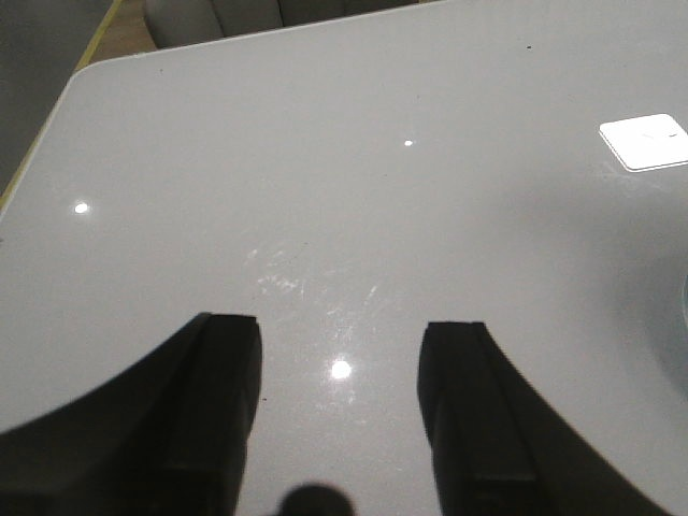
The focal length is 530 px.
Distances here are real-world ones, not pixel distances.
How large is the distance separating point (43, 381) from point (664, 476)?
17.12 inches

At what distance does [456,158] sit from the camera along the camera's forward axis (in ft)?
1.747

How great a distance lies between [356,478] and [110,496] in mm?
293

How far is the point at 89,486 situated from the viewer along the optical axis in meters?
0.061

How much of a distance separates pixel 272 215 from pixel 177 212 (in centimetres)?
10.2

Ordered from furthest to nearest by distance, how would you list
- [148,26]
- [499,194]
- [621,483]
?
[148,26], [499,194], [621,483]

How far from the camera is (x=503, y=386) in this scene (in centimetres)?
9.0

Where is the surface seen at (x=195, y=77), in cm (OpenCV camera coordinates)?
(-20.8, -21.7, 73.8)

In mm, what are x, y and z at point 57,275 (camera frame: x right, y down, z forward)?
(-269, 39, 498)

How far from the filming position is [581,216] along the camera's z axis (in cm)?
45.3

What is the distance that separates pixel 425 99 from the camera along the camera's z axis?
0.618 m

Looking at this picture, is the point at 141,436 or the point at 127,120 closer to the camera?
the point at 141,436

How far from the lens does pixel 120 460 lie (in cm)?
6.8

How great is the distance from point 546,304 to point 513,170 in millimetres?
159

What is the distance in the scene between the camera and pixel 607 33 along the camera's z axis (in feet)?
2.162

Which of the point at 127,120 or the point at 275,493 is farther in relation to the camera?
the point at 127,120

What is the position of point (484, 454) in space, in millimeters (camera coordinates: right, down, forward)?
(20, 31, 74)

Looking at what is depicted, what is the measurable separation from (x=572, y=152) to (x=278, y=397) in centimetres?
35.8

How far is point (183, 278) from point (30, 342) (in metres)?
0.132

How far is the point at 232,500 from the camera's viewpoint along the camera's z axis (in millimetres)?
87

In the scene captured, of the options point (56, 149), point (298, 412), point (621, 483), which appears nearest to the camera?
point (621, 483)

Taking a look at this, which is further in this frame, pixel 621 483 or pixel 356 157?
pixel 356 157

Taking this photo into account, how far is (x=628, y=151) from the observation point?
1.647 feet
